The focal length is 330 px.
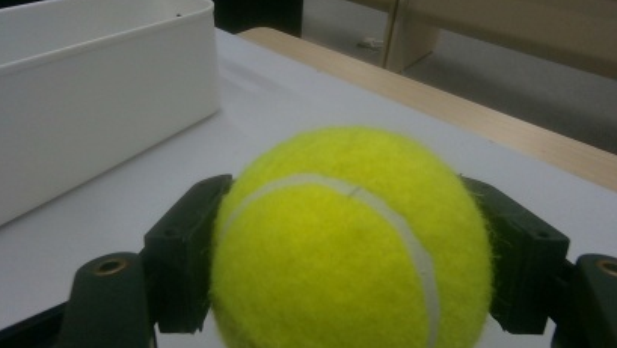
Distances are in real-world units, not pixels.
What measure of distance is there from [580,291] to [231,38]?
0.457 m

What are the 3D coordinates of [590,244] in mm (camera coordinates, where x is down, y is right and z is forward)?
(47, 189, 217)

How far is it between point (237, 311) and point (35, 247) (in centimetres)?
20.9

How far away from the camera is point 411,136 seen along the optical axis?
0.297 m

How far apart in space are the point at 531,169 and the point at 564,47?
127.5 cm

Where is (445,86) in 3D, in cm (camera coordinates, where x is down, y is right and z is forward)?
(-47.9, 75.0, 178.0)

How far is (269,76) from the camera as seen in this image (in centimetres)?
36.9

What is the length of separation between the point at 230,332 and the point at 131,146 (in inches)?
9.02

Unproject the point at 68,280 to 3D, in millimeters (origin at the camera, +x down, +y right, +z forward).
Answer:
(61, -137, 187)

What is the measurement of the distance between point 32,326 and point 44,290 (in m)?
0.165

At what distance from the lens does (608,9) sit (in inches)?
41.87

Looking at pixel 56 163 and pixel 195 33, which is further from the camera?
pixel 195 33

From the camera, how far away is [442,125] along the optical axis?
0.310 metres

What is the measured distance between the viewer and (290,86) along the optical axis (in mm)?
354

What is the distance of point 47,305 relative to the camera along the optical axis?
6.96 inches

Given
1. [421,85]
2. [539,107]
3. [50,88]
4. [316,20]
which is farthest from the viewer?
[316,20]

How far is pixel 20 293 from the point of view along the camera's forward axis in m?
0.181

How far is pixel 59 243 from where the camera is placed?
0.205m

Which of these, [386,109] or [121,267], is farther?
[386,109]

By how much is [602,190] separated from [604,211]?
2.5cm

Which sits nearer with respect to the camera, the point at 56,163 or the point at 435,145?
the point at 56,163

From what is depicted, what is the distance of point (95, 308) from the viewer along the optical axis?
5.1cm

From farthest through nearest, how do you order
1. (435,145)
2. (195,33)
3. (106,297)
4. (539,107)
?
(539,107), (435,145), (195,33), (106,297)
